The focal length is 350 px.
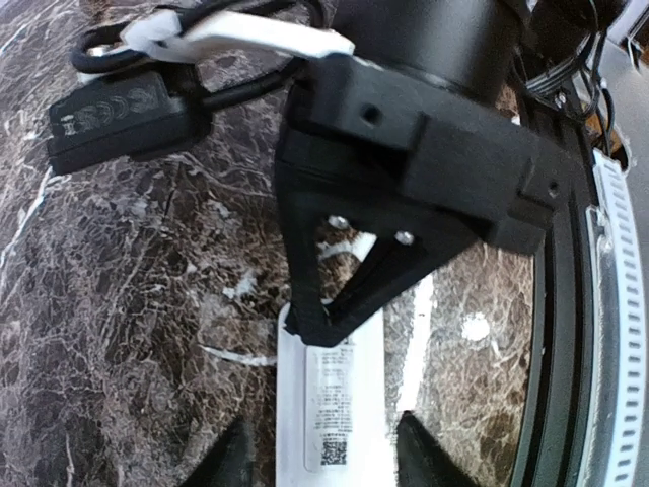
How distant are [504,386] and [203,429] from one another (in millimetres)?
161

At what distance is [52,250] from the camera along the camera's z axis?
0.171 meters

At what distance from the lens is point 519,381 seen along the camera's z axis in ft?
0.541

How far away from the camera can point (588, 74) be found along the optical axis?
267mm

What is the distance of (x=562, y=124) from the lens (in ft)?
0.812

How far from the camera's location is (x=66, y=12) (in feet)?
0.884

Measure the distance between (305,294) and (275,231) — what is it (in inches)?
3.03

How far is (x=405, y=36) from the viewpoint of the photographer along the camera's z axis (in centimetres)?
7.0

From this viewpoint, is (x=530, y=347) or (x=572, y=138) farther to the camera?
(x=572, y=138)

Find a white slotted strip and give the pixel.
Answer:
(624, 304)

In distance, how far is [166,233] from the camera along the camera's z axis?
0.181 meters

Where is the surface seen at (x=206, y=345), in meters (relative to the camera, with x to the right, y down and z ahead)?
(-0.054, 0.050, 0.162)

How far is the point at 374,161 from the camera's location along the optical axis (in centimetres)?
8.5

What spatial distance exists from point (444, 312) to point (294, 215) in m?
0.122

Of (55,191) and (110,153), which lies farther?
(55,191)

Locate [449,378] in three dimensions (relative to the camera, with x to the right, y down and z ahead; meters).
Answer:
(0.070, 0.070, 0.164)

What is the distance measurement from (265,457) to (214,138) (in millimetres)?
185

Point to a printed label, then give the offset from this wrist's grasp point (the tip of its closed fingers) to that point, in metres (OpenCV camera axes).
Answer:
(330, 411), offset (0.003, 0.015, 0.041)

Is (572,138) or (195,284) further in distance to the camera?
(572,138)
